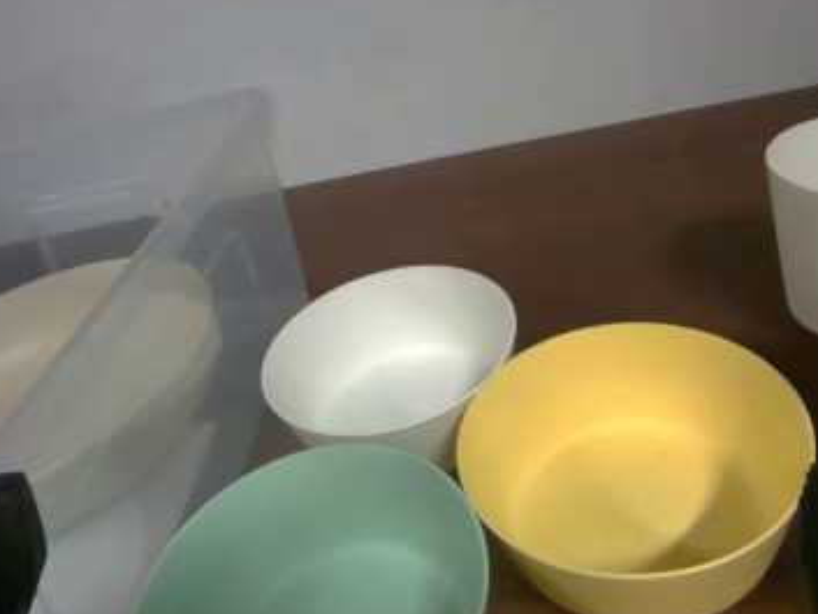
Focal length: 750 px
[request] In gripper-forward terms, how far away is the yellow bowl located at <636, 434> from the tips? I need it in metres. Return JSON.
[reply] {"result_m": 0.183}
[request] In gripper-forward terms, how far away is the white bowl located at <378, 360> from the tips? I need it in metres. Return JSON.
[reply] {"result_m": 0.267}
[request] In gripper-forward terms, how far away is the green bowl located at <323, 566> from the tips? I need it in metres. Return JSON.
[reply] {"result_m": 0.144}
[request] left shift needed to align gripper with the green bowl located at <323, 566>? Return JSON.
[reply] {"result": true}
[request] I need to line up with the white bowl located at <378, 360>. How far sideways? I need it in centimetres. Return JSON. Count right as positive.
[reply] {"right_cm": -1.4}
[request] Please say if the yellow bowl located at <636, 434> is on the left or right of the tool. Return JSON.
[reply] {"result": "right"}
